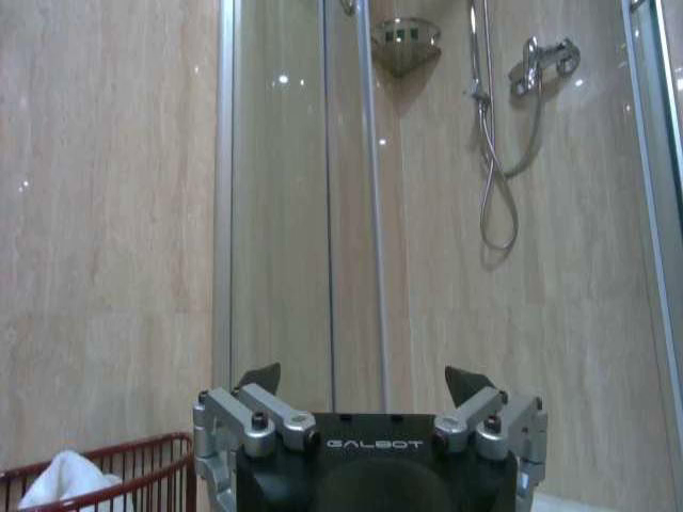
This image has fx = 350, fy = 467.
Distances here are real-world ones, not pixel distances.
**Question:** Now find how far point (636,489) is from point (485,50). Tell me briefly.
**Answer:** The straight-line distance between point (485,50) and point (636,489) is 116.0 cm.

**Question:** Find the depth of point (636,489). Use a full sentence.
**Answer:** Seen from the camera, point (636,489) lies at a depth of 92.4 cm.

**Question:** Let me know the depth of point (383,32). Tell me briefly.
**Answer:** The range from the camera to point (383,32) is 149.0 cm.

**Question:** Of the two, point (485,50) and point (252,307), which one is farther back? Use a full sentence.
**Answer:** In this photo, of point (485,50) and point (252,307), the more distant one is point (485,50).

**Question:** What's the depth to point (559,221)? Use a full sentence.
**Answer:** From the viewpoint of this photo, point (559,221) is 111.9 cm away.

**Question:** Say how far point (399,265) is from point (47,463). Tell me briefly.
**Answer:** Straight-line distance, point (399,265) to point (47,463): 113.1 cm.

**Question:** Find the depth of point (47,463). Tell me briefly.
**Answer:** Point (47,463) sits 58.4 cm from the camera.

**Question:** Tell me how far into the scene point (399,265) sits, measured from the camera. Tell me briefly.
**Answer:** By my estimate, point (399,265) is 141.2 cm from the camera.

